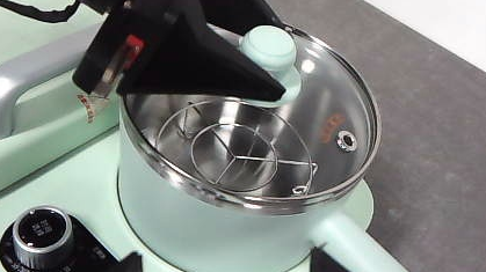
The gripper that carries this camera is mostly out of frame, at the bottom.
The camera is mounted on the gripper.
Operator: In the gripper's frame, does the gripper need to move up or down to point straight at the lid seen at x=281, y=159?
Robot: down
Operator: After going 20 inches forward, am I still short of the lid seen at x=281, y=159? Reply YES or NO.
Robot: NO
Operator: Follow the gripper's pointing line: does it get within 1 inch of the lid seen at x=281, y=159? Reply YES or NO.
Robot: NO
